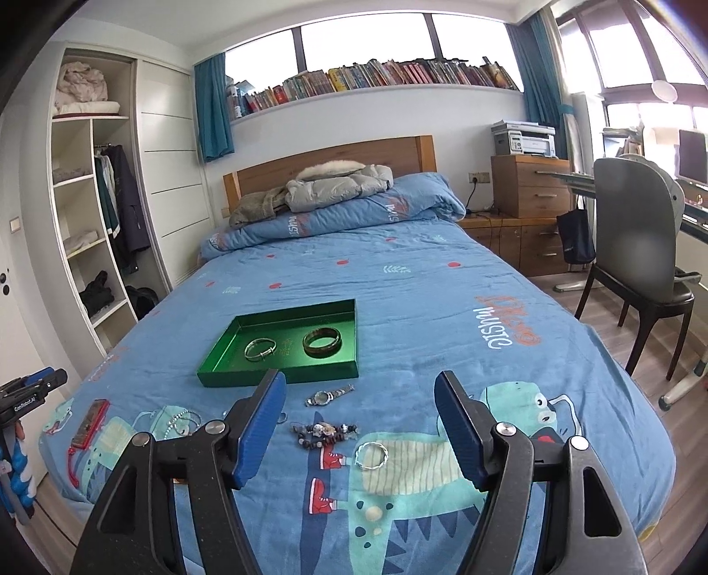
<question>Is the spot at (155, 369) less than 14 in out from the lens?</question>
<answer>no</answer>
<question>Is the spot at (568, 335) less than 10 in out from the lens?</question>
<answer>no</answer>
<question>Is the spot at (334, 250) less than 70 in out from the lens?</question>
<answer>yes</answer>
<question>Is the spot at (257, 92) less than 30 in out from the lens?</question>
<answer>no</answer>
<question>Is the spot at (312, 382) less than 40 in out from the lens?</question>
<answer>yes</answer>
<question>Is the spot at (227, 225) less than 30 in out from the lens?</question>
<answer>no</answer>
